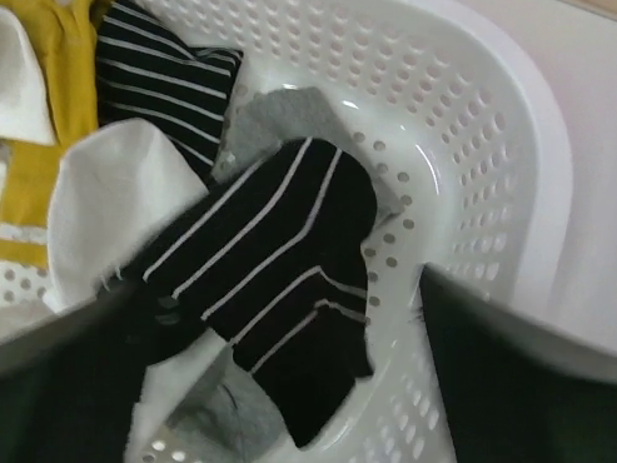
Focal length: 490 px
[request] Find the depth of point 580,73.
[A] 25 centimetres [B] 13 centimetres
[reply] [A]
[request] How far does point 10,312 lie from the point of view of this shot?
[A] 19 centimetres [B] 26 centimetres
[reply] [B]
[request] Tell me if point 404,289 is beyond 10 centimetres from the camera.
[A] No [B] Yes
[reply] [B]
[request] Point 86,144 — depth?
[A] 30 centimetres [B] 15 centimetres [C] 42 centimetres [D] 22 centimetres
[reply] [D]
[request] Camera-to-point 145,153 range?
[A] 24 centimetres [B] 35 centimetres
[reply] [A]
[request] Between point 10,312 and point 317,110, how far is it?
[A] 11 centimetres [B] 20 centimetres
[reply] [B]
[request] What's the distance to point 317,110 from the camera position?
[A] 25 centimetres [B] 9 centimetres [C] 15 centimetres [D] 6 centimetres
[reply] [A]
